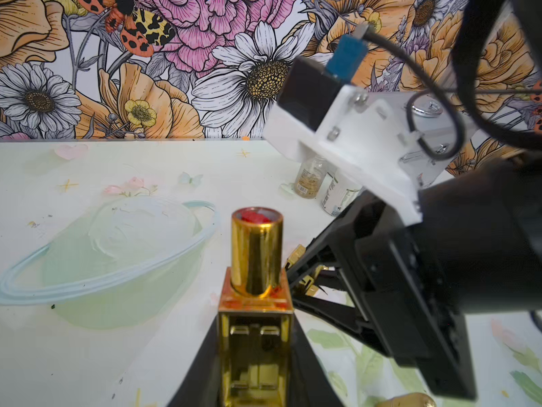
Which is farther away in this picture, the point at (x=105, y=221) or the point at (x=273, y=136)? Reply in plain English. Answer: My answer is the point at (x=105, y=221).
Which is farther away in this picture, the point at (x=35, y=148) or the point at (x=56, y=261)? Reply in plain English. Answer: My answer is the point at (x=35, y=148).
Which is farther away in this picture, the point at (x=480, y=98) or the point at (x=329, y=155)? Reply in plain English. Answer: My answer is the point at (x=480, y=98).
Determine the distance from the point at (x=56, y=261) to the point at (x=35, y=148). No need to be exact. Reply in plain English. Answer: Roughly 25 centimetres in a straight line.
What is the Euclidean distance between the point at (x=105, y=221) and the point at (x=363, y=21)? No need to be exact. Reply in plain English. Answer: Just about 63 centimetres.
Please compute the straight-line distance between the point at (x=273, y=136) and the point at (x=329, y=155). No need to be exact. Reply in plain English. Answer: 3 centimetres
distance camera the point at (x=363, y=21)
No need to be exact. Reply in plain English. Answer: Roughly 51 centimetres.
